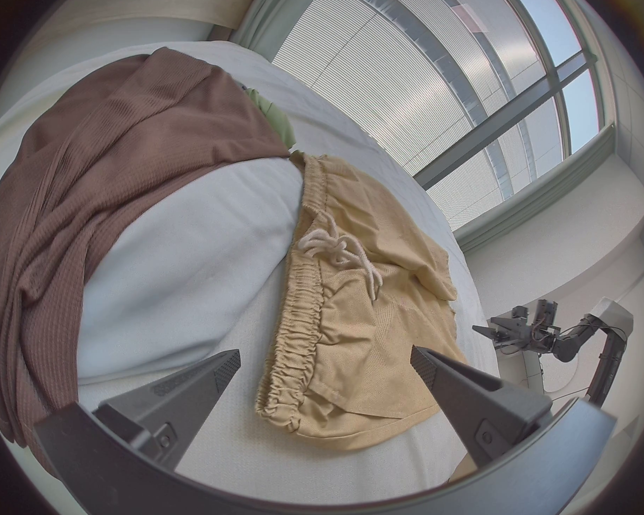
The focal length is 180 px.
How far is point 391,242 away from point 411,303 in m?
0.108

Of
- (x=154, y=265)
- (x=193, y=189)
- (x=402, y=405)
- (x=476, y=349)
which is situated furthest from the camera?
(x=476, y=349)

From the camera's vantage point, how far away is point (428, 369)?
0.071 m

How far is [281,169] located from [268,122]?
3.31 inches

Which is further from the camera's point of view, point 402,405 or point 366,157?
point 366,157

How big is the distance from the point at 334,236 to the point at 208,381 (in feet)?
0.512

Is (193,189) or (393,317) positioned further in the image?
(393,317)

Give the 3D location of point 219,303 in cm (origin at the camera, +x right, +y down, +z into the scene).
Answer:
(-6.9, 3.1, 11.0)

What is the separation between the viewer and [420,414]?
18.7cm

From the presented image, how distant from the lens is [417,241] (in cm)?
34.3

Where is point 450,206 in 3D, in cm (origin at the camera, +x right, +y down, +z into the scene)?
(118.6, -47.2, 143.5)

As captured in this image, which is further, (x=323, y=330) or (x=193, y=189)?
(x=323, y=330)

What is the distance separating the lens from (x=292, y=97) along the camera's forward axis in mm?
444

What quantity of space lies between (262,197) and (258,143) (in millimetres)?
77

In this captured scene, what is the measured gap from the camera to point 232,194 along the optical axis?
125mm

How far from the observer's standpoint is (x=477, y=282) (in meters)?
1.574

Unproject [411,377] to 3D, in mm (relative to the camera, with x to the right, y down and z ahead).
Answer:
(126, 167, 209)

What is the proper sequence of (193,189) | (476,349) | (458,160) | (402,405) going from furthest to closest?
(458,160) → (476,349) → (402,405) → (193,189)

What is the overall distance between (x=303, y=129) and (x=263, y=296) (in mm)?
384

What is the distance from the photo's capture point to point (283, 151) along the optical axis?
0.668 feet

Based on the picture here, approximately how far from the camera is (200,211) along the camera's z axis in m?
0.102

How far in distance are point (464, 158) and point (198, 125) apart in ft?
5.329

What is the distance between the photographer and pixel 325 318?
138 millimetres
